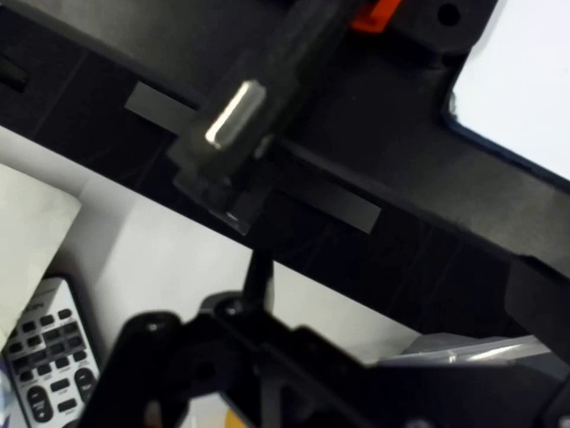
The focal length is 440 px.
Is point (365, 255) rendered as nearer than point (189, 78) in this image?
No

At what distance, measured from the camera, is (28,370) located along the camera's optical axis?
256 mm

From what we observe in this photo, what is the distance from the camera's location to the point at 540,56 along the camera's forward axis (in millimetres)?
145

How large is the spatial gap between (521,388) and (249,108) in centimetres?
8.2

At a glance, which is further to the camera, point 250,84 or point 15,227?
point 15,227

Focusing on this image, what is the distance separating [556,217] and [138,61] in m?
0.153

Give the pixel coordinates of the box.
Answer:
(493, 354)

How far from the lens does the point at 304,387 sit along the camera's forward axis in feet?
0.270

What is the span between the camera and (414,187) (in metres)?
0.148

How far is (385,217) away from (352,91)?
0.856 meters

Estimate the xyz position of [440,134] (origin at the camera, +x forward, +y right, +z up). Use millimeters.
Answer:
(148, 54, 28)

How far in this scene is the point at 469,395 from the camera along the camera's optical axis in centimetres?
8.5

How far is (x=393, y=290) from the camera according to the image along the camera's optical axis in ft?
3.189

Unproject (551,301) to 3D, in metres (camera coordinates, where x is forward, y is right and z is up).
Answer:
(0.127, 0.080, -0.026)

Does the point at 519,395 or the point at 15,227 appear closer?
the point at 519,395

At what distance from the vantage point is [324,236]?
97.8 centimetres

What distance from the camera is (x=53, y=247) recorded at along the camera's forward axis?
251 mm

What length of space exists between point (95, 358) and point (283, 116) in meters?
0.217
